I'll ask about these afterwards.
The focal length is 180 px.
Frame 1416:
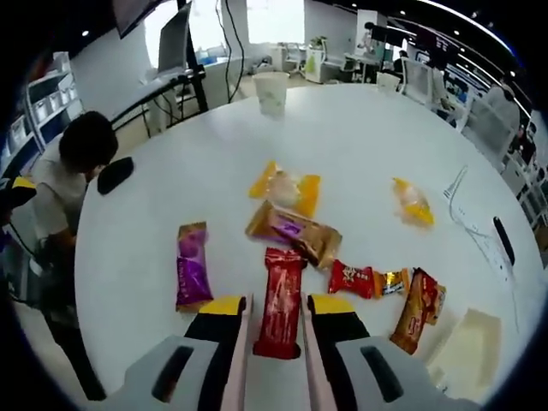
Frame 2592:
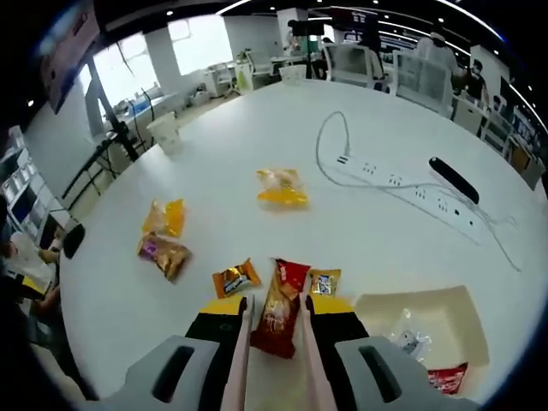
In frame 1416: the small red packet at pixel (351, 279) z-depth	139 millimetres
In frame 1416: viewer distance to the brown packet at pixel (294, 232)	161 millimetres
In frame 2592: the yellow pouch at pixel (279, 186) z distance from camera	203 millimetres
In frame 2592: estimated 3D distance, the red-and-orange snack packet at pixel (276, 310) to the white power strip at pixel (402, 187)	221 millimetres
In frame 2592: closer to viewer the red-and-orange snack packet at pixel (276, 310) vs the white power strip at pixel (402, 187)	The red-and-orange snack packet
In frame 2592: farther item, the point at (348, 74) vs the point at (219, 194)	The point at (348, 74)
